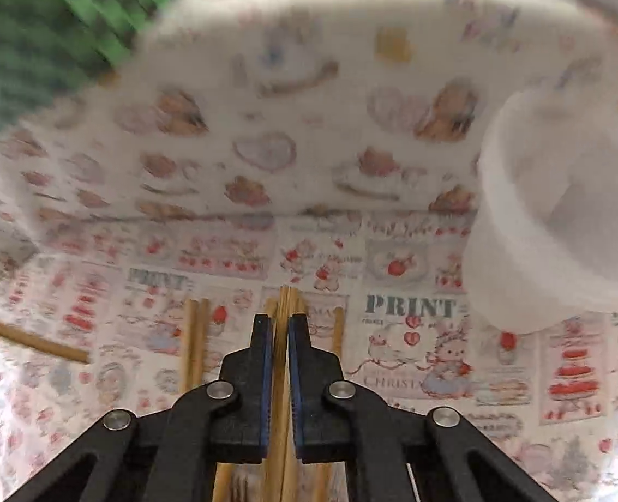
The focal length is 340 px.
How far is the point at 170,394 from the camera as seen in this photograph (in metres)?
0.182

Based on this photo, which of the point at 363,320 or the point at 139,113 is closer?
the point at 139,113

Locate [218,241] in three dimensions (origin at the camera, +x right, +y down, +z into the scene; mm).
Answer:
(-64, -7, 231)

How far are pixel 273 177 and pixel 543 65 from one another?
0.520 ft

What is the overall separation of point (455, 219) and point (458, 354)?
3.40 inches

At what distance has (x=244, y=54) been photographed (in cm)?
12.0

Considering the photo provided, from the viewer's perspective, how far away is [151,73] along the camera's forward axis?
0.413 feet

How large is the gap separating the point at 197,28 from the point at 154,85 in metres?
0.039

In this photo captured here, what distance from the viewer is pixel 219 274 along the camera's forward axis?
219 millimetres

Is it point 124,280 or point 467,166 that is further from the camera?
point 124,280

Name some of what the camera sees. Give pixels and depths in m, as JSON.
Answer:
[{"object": "white plastic cup", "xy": [568, 218], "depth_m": 0.149}]

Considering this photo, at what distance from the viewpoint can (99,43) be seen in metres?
0.090

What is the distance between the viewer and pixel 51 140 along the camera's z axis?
6.43 inches

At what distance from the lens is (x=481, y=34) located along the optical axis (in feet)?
0.317

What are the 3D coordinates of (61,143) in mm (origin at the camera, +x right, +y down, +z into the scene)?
(-160, -70, 166)

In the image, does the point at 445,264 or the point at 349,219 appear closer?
the point at 445,264

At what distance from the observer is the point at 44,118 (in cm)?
14.4

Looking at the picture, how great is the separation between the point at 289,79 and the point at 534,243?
0.115 meters
